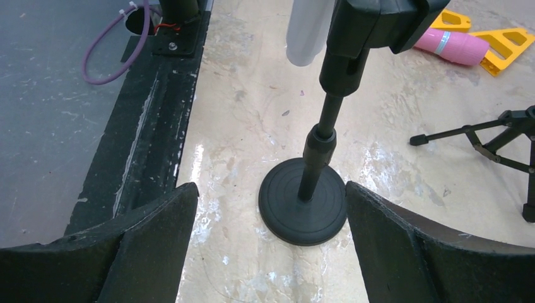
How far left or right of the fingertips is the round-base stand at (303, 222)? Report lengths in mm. To line the gripper up with the round-base stand at (303, 222), it needs to move 37 mm to the right.
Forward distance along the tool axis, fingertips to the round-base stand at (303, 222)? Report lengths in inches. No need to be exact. The along-axis distance from the fingertips to the round-base stand at (303, 222) works out to 3 in.
